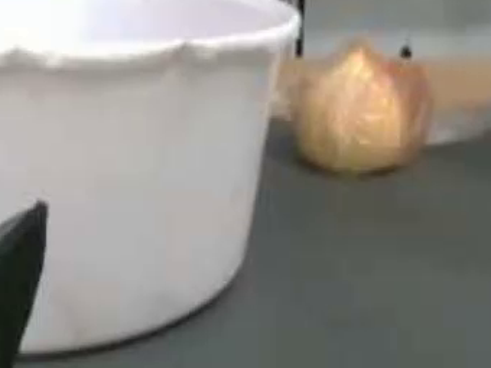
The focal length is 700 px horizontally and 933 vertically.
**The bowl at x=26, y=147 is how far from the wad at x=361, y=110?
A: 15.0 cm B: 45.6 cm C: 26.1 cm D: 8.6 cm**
C: 26.1 cm

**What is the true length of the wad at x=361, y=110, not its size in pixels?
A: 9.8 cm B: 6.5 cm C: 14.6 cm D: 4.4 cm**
A: 9.8 cm

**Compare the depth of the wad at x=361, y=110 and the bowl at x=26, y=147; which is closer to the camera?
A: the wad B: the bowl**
B: the bowl

